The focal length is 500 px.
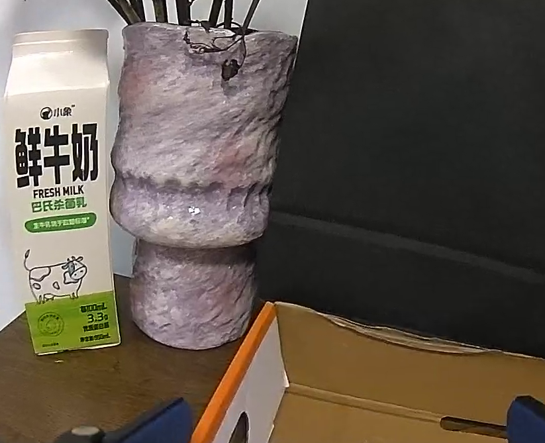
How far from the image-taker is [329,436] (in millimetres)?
296

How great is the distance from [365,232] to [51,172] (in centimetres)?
20.8

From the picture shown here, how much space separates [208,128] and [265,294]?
0.381ft

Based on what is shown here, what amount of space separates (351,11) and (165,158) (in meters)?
0.143

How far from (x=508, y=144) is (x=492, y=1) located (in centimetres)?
8.6

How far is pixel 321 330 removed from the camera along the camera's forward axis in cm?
31.3

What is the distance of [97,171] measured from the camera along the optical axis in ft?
1.032

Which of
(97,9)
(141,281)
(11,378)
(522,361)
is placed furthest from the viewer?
(97,9)

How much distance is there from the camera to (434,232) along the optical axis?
0.291 meters

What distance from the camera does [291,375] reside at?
33.1 centimetres

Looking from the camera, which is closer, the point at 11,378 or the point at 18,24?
the point at 11,378

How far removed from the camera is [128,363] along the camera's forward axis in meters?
0.350

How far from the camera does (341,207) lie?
0.997 ft

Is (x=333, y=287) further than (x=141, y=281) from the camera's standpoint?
No

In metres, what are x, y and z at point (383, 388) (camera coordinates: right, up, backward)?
(0.074, -0.113, -0.316)

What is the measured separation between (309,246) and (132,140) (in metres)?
0.135

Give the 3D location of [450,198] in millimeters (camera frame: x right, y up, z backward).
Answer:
(106, 15, -283)

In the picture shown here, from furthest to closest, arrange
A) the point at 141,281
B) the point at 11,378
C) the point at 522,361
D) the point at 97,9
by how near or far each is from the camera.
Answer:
the point at 97,9
the point at 141,281
the point at 11,378
the point at 522,361

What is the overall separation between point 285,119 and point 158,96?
0.081m

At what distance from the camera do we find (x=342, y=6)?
0.887 feet

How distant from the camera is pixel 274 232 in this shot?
319mm

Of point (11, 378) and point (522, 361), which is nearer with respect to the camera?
point (522, 361)

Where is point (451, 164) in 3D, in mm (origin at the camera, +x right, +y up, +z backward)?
(104, 35, -277)
